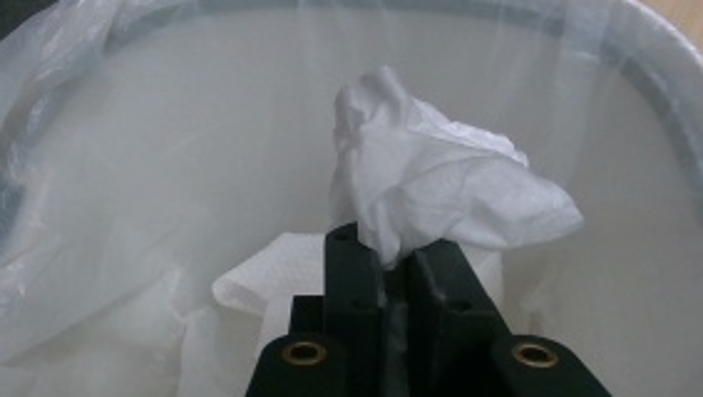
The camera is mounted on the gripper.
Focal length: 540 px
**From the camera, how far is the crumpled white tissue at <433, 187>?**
10.5 centimetres.

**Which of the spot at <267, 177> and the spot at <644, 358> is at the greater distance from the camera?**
The spot at <267, 177>.

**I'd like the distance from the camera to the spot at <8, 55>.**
14.6 centimetres.

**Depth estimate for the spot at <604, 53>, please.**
16.1 centimetres.

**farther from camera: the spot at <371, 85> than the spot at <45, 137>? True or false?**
False.

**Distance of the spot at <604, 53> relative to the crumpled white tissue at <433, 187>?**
9.0 centimetres.

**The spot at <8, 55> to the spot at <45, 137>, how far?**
2.4 centimetres.

